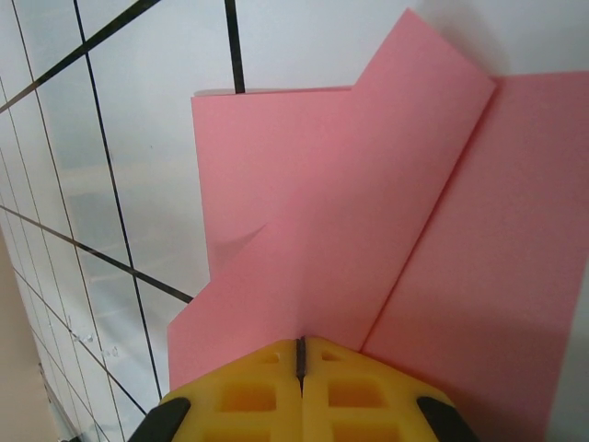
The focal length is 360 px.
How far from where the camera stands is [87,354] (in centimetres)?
30.5

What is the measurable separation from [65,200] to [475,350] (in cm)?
24.8

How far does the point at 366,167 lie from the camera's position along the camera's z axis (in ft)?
0.22

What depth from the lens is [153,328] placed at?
174 mm

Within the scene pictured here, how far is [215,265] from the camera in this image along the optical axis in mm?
116

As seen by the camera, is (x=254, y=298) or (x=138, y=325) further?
(x=138, y=325)

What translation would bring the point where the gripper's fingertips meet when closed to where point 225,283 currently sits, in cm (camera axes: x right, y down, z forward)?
(-2.3, -1.7, 1.7)

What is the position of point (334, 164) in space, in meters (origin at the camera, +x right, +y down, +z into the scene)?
(0.008, -0.012, 0.071)

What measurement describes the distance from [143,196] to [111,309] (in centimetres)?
10.8

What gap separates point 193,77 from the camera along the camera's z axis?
0.333 ft

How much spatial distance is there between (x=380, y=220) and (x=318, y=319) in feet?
0.10

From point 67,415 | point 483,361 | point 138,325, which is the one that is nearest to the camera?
point 483,361

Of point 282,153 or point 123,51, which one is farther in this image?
point 123,51

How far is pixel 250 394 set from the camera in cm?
7.2

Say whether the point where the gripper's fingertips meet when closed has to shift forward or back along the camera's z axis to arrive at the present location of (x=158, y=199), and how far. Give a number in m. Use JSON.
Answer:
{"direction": "forward", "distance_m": 0.042}

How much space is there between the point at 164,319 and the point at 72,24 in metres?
0.13

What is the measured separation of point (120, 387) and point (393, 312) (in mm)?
249

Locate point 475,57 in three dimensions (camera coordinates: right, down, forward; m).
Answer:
(0.026, -0.024, 0.052)

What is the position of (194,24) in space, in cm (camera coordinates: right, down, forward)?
(-2.6, -5.3, 9.5)

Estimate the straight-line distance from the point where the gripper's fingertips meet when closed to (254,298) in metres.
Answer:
0.02

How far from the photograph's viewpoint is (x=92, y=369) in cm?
30.6

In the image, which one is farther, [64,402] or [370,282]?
[64,402]

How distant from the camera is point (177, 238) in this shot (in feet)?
0.43

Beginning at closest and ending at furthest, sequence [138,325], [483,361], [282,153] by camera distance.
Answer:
1. [483,361]
2. [282,153]
3. [138,325]

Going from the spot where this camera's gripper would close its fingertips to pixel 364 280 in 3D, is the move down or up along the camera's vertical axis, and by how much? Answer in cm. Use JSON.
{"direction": "up", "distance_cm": 2.3}

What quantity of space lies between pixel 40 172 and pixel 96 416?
242mm

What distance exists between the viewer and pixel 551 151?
0.156ft
